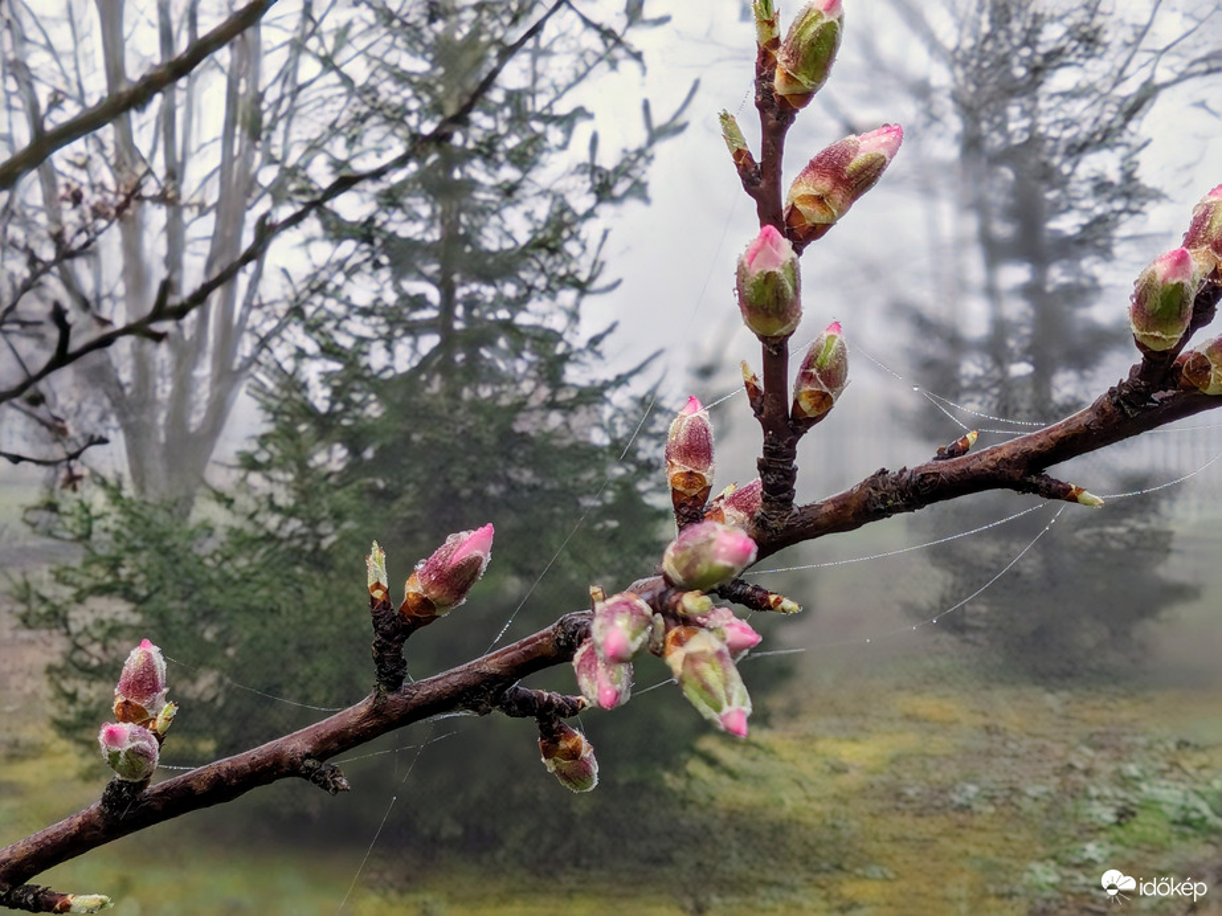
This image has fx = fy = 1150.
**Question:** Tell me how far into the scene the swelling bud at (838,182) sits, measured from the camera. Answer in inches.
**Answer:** It's roughly 4.3 inches from the lens.

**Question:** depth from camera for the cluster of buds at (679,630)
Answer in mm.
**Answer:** 107 millimetres, roughly.

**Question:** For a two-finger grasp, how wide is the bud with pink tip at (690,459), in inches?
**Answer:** 0.2 inches wide.

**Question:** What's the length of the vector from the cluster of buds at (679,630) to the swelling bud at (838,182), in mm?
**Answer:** approx 45 millimetres

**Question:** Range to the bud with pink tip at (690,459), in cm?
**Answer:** I'd say 12.4 centimetres.

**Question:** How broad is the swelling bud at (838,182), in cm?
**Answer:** Roughly 0.6 centimetres.

